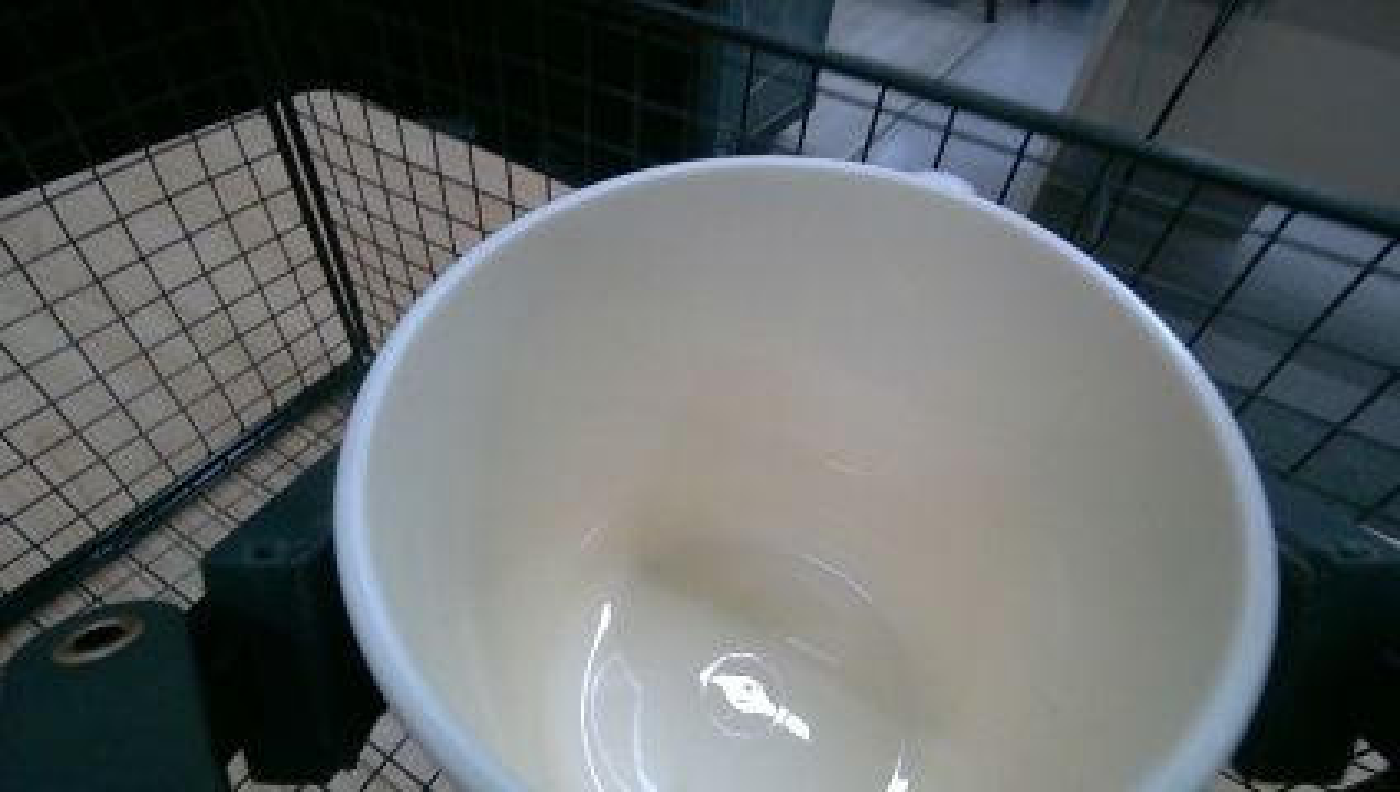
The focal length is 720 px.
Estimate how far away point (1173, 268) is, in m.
1.52
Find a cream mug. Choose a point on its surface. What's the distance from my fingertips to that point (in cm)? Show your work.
Where the fingertips would meet: at (755, 437), depth ≈ 11.2 cm
Cream mug: at (807, 496), depth ≈ 12.4 cm
Ahead = object depth - fingertip depth = 12.4 - 11.2 = 1.2 cm
Right of the fingertips ≈ 1.0 cm
Down from the fingertips ≈ 1.1 cm
Straight-line distance = √(ahead² + right² + down²) = √(1.2² + 1.0² + 1.1²) = 1.9 cm
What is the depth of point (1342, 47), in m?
0.97
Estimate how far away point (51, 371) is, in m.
0.28
